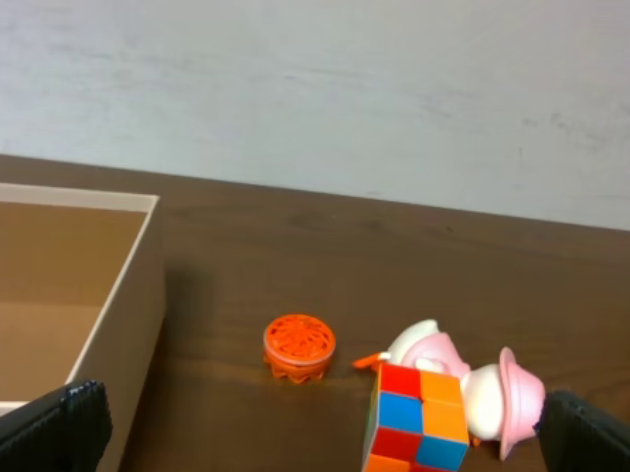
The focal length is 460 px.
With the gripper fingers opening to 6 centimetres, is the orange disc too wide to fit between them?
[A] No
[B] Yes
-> A
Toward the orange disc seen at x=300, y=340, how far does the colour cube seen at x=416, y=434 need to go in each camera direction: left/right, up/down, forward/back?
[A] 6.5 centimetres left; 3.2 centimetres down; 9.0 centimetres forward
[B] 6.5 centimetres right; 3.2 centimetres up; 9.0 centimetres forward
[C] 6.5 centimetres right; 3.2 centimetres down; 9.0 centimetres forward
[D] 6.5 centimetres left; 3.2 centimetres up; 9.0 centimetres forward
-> D
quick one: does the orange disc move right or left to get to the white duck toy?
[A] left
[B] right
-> B
